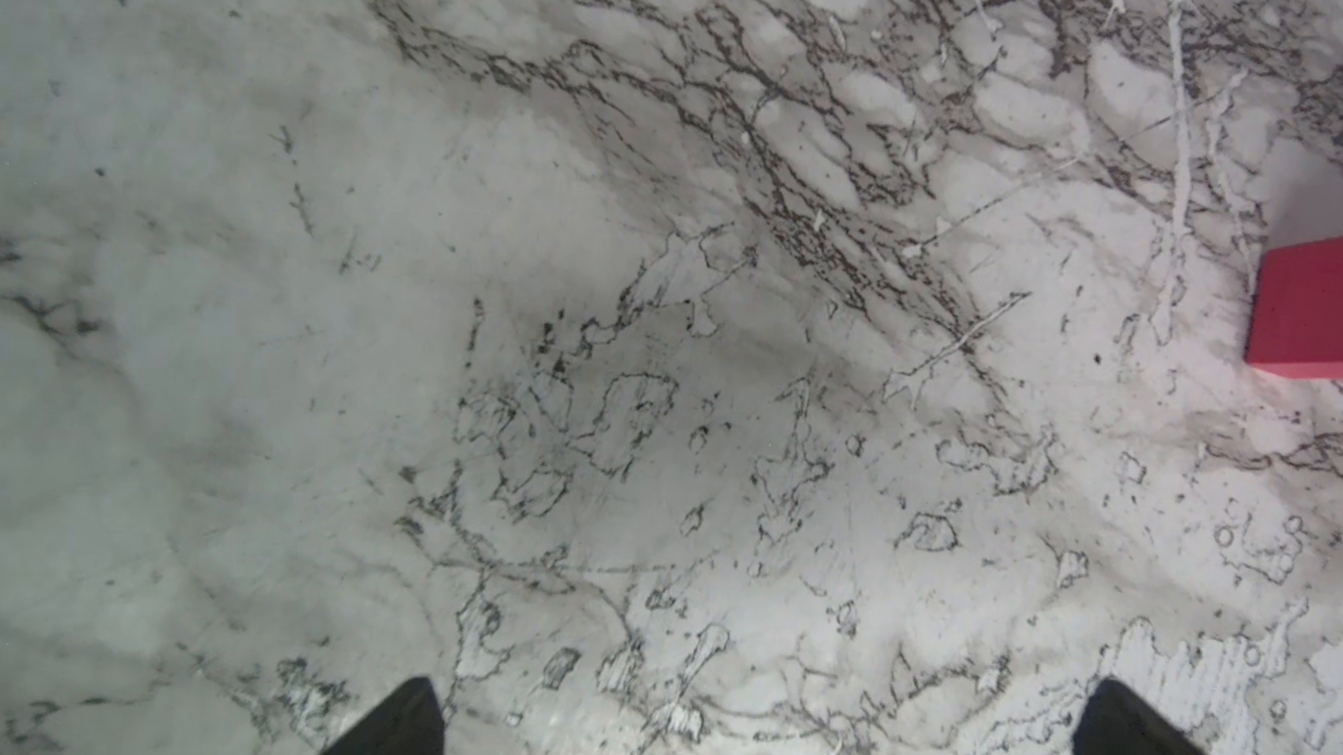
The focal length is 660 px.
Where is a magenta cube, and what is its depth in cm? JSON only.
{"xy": [1321, 281], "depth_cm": 16.4}
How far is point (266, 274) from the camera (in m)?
0.135
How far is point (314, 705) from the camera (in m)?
0.134
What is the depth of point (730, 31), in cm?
15.5
